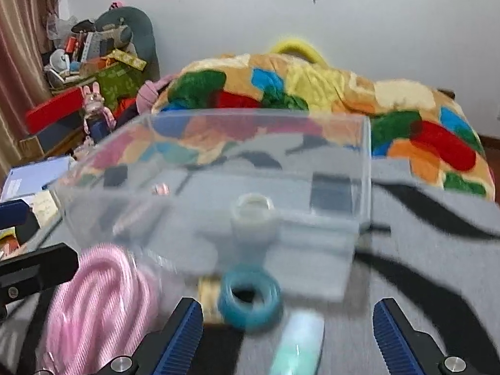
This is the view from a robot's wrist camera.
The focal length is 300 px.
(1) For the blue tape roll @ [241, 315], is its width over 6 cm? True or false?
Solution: False.
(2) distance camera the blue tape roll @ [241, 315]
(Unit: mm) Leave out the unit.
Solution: 175
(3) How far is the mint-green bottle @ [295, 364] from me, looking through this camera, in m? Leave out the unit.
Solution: 0.153
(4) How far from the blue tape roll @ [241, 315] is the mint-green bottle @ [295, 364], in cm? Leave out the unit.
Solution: 4.4
